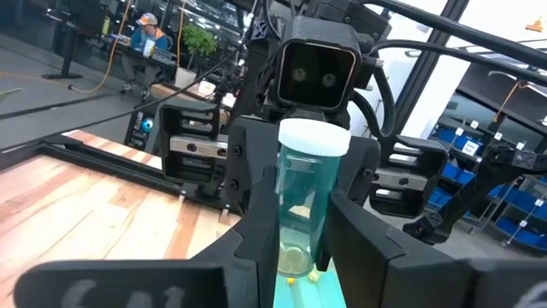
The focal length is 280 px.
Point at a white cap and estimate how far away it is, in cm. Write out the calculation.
Pixel: (314, 137)
Endpoints: (279, 130), (349, 144)
Apparent span = sqrt((349 - 279)**2 + (144 - 130)**2) = 71 px
True span ~ 2.5 cm
Distance = focal length * true span / apparent span = 280 * 2.5 / 71 = 9.9 cm
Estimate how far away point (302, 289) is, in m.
0.531
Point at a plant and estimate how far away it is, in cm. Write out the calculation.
Pixel: (200, 42)
Endpoints: (187, 47), (216, 43)
Apparent span = sqrt((216 - 187)**2 + (47 - 43)**2) = 29 px
True span ~ 21.0 cm
Distance = focal length * true span / apparent span = 280 * 21.0 / 29 = 202.8 cm
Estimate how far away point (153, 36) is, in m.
3.348
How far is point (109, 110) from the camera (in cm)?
336.6
